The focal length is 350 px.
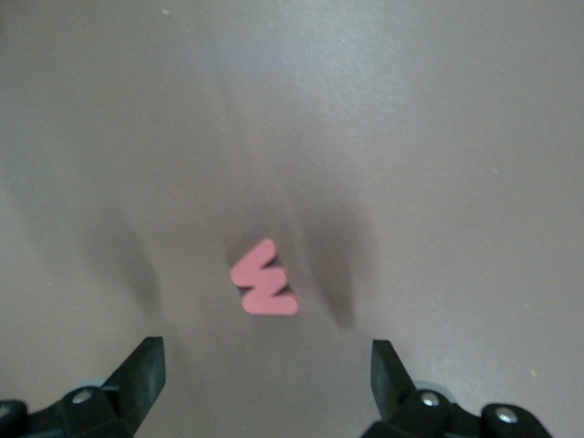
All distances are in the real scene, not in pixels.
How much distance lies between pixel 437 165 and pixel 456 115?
24mm

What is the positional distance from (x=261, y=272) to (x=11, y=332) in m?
0.134

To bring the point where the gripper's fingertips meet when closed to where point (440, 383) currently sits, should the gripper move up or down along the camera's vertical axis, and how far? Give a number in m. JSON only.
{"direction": "down", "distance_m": 0.021}

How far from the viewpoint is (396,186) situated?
0.533 feet

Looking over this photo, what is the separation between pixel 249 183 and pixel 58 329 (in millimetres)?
123

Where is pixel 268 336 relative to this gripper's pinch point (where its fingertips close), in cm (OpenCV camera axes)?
(-0.2, -0.3, 1.0)

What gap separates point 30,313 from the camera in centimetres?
17.7

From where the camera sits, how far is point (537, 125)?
0.516 feet

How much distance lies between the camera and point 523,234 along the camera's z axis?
0.163 metres

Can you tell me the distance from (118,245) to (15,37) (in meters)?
0.105

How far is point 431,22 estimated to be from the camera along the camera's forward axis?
0.154 metres

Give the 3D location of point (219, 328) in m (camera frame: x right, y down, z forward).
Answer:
(-0.037, 0.054, 0.174)

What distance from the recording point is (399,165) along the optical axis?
0.530ft

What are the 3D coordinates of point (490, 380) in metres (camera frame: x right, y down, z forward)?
(0.096, 0.079, 0.172)

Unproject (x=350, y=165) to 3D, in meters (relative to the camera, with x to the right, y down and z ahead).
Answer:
(0.026, -0.025, 0.162)

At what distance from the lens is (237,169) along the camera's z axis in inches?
6.46

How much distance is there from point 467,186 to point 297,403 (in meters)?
0.134

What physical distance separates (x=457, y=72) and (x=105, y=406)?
184 mm

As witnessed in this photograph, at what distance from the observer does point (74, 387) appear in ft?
0.593

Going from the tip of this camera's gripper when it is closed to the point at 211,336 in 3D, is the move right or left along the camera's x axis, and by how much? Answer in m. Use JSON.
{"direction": "left", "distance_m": 0.030}

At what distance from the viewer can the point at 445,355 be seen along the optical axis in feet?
0.561

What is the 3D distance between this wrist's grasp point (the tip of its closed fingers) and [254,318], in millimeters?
17
